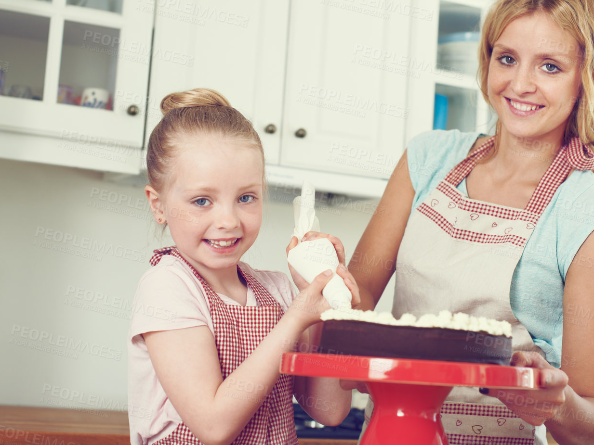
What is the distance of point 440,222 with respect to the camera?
1231 millimetres

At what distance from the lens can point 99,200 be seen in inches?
80.7

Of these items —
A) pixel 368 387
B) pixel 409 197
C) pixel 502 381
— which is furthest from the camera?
pixel 409 197

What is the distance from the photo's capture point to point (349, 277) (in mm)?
865

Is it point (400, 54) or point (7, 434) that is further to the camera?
point (400, 54)

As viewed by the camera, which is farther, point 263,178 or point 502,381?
point 263,178

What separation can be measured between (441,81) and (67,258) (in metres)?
1.16

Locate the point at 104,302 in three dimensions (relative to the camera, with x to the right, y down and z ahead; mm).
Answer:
(-533, 223, 2048)

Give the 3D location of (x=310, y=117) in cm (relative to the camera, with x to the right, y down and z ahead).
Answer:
(3, -28, 192)

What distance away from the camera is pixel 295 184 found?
190cm

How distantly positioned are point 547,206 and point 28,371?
1.43 metres

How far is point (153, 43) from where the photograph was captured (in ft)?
5.94

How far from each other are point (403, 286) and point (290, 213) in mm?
1034

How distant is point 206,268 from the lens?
101 centimetres

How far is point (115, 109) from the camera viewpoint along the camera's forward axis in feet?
5.80

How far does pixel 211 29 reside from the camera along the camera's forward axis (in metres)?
1.85

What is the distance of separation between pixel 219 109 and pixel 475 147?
0.53 meters

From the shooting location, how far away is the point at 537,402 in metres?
0.79

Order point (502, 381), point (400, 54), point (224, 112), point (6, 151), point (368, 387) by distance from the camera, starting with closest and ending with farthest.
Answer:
point (502, 381) < point (368, 387) < point (224, 112) < point (6, 151) < point (400, 54)

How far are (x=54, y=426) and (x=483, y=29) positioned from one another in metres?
1.21

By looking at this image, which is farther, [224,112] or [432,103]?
[432,103]

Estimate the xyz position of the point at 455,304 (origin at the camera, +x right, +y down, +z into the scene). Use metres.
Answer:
(0.25, 0.13, 1.16)

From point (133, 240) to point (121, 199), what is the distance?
121mm
